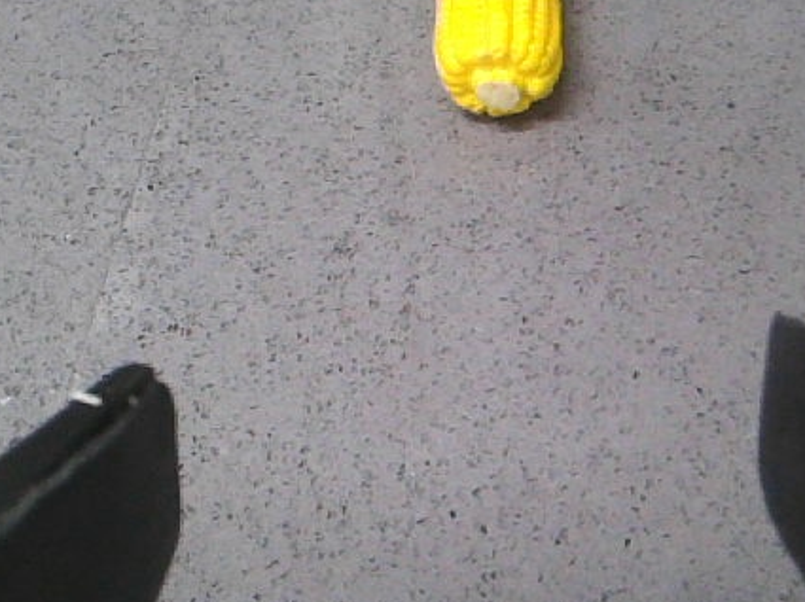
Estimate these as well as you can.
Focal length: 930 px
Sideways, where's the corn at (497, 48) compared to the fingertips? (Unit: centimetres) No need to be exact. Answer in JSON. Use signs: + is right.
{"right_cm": 1}
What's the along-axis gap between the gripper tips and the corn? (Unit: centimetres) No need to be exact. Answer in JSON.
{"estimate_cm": 24}
